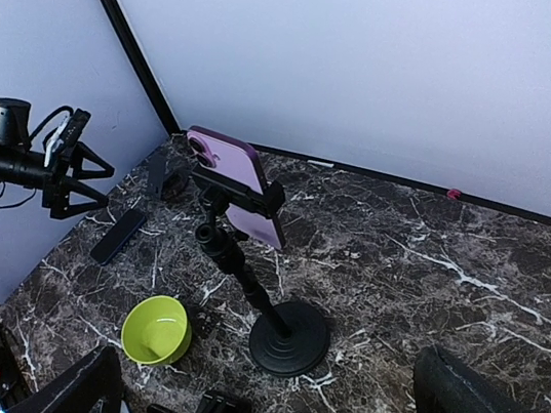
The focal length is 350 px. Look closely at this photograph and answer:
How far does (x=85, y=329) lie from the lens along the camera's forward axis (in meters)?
0.559

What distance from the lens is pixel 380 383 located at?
388mm

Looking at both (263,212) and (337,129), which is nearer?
(263,212)

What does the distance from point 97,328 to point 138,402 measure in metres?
0.178

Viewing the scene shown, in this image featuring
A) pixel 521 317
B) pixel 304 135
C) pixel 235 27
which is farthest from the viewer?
pixel 304 135

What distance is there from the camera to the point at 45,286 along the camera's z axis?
0.668 m

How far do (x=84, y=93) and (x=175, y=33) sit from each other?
0.289 meters

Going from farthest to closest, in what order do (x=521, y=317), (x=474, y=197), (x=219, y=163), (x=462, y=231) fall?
(x=474, y=197), (x=462, y=231), (x=521, y=317), (x=219, y=163)

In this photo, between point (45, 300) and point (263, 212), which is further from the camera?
point (45, 300)

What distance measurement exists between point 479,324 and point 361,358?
165mm

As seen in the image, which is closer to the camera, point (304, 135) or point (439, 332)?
point (439, 332)

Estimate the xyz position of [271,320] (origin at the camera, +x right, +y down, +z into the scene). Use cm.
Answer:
(-0.5, 13.8, 41.2)

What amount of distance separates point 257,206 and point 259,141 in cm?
57.0

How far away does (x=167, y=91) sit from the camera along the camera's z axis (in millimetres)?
906

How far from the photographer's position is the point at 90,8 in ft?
2.317

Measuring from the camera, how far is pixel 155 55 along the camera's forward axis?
2.681 feet

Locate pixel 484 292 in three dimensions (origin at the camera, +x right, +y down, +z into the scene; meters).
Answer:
(0.292, 0.122, 0.423)

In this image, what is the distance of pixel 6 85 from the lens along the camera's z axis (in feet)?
1.982

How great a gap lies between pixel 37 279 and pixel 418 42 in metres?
0.908

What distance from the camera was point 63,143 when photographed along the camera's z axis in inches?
16.87

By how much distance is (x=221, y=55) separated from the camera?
69.0 cm

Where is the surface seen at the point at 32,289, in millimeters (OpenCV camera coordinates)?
(-567, 201, 673)

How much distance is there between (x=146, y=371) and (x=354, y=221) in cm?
41.3
